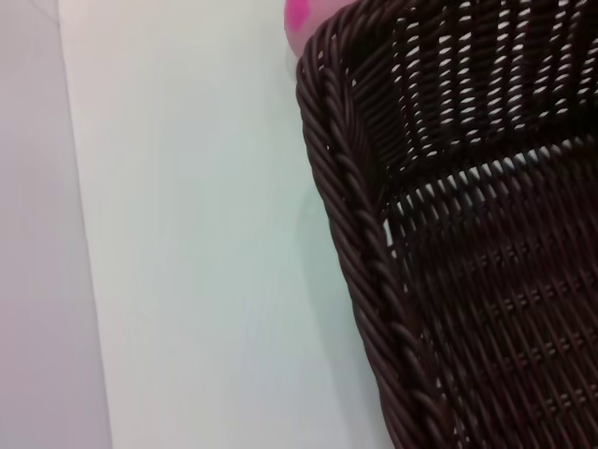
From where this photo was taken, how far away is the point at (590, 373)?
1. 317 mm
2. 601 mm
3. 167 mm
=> 1. 317 mm
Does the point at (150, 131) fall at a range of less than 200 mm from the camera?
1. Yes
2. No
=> 2. No
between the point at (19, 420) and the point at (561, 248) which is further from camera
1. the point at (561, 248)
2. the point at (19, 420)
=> 1. the point at (561, 248)
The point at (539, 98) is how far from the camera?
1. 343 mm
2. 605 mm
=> 1. 343 mm
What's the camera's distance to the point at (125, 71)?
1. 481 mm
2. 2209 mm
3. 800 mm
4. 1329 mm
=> 1. 481 mm
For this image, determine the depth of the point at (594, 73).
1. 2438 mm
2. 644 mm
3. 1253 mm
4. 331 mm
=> 4. 331 mm
